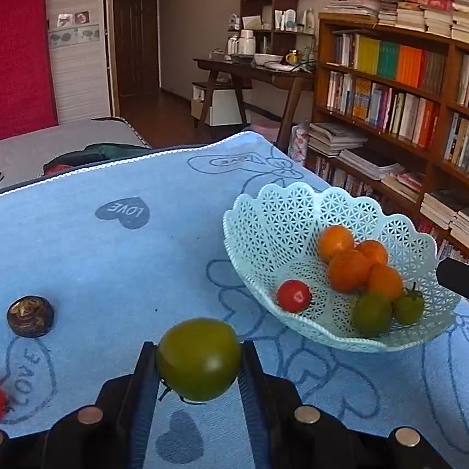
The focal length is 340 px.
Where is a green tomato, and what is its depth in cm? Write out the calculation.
Location: (200, 352)
Edges: (156, 360), (241, 360)
Apparent size = 241 - 156 = 85 px
Physical size ≈ 2.8 cm
Depth = focal length × physical size / apparent size = 340 × 2.8 / 85 = 11.2 cm
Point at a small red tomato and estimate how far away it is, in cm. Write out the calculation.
Location: (294, 295)
Edges: (282, 284), (305, 308)
Apparent size = √((305 - 282)² + (308 - 284)²) = 33 px
Physical size ≈ 2.7 cm
Depth = focal length × physical size / apparent size = 340 × 2.7 / 33 = 27.8 cm
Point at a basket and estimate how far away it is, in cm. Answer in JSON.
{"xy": [272, 231], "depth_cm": 32.9}
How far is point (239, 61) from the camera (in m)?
1.943
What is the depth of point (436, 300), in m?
0.237
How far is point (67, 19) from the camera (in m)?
2.397
